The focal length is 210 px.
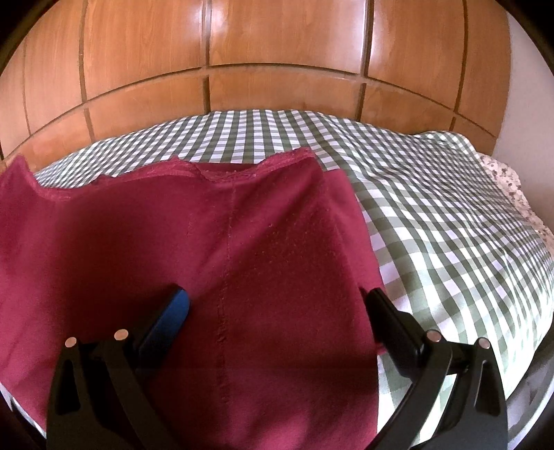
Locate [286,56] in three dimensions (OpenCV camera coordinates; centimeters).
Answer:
(2.2, -39.4, 35.7)

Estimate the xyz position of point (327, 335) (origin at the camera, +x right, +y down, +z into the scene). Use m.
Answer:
(0.022, 0.043, 0.081)

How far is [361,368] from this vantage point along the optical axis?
0.227 ft

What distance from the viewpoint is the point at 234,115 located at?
393 mm

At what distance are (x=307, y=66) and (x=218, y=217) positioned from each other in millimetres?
458

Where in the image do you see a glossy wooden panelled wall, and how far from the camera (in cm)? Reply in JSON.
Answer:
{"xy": [277, 52], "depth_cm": 34.9}

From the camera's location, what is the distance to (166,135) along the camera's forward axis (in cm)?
34.3

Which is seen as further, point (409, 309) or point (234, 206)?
point (234, 206)

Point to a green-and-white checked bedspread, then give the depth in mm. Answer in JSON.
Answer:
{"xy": [433, 222], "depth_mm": 180}

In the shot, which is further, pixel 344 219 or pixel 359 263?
pixel 344 219

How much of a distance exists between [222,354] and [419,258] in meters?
0.14

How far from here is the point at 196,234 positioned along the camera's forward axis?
0.401ft

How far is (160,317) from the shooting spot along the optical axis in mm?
75

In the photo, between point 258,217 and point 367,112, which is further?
point 367,112

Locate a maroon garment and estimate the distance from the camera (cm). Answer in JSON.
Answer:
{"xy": [194, 249], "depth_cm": 11.7}

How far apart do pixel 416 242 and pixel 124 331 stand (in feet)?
0.62

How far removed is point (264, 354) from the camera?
0.08m

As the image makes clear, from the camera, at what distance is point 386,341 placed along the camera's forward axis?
77mm

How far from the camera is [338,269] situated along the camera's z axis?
10.5cm

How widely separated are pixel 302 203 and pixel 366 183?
3.95 inches
